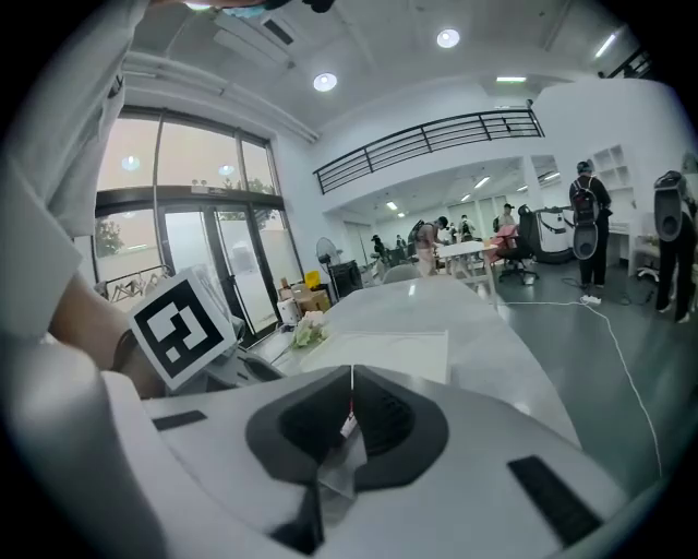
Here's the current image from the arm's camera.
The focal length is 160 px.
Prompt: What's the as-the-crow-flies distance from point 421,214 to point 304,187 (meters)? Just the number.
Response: 5.126

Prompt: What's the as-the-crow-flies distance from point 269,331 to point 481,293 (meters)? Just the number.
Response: 3.771

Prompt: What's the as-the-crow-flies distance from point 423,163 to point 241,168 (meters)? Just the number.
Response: 4.002

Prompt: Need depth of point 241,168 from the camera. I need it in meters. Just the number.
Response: 2.627

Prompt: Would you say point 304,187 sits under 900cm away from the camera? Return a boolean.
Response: True

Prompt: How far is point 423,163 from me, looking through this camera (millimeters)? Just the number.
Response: 3150

